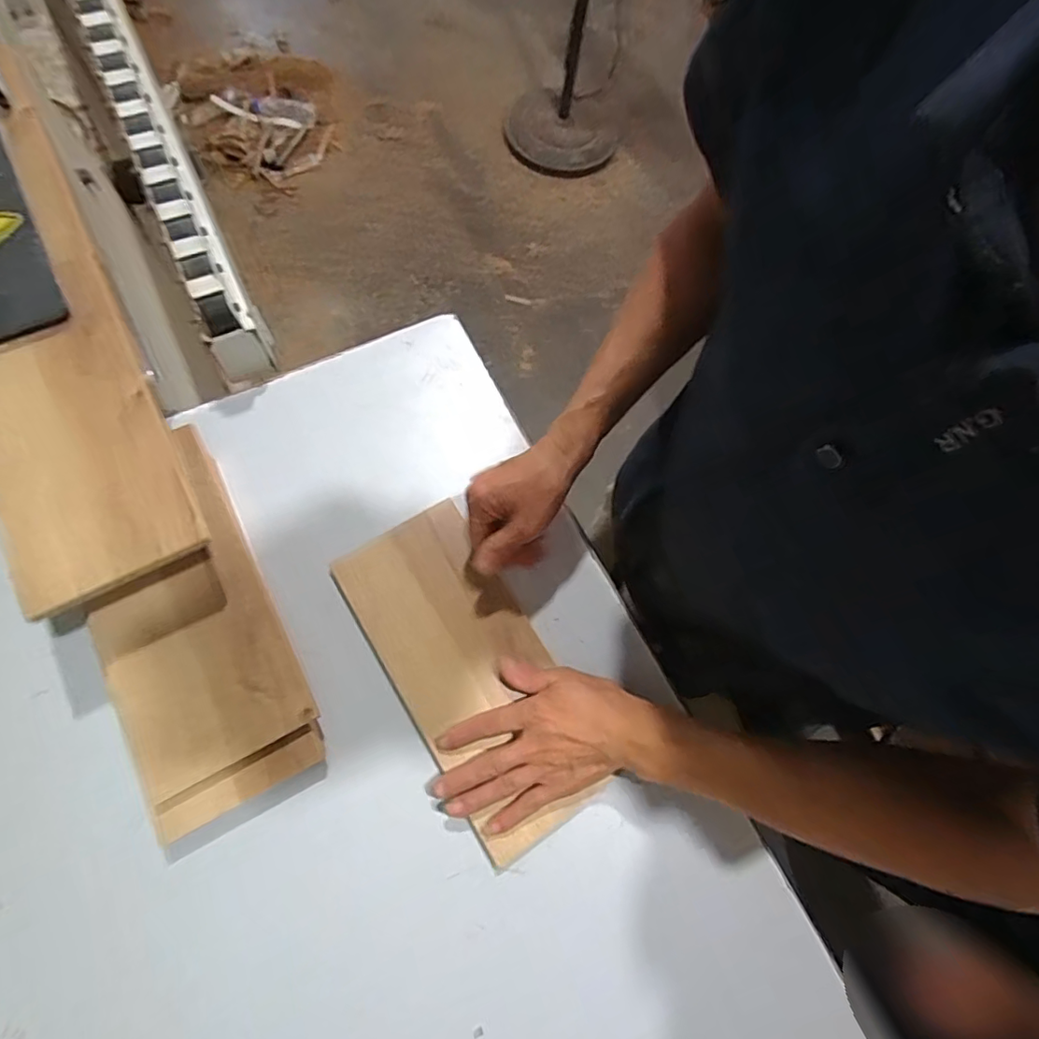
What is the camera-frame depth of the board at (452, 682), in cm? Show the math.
Edges: (391, 529), (558, 828)
Physical size across the line of sight ≈ 31.0 cm
Apparent size = √((558 - 391)² + (828 - 529)²) = 342 px
Focal length ≈ 530 px
Depth = focal length · physical size / apparent size = 530 · 31.0 / 342 = 48.0 cm
